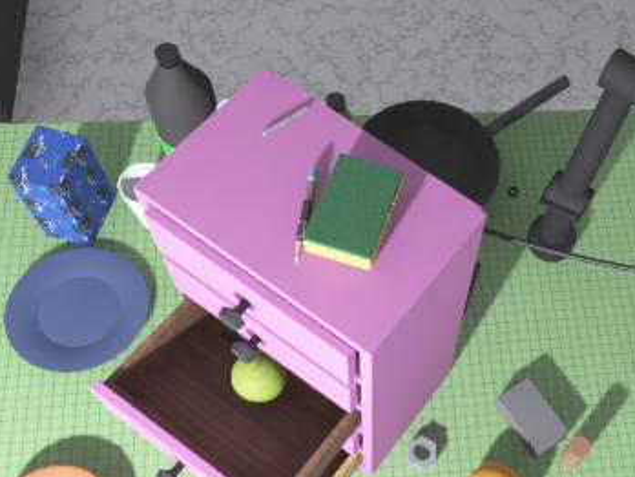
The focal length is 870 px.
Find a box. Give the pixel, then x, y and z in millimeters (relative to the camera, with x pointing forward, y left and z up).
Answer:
(62, 185), at (1260, 332, 70)

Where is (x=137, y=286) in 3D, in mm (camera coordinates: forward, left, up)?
(1341, 254, -70)

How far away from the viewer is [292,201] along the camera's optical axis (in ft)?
2.82

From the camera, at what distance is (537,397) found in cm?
119.8

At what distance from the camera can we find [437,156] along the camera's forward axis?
1.43m

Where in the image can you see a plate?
[75, 309]

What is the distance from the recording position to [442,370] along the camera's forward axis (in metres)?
1.18

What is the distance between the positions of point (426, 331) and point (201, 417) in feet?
0.96

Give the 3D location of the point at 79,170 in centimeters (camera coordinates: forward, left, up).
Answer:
(129.4, 31.9, 9.2)

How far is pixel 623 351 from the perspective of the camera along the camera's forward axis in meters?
1.26

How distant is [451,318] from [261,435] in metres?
0.26

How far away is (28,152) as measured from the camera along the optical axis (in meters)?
1.28

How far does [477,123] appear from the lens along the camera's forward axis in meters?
1.42

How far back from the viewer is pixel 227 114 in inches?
35.88

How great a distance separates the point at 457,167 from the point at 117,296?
0.56m

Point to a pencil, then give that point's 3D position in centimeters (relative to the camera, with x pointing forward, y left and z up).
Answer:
(305,211), at (84.4, 0.9, 2.6)
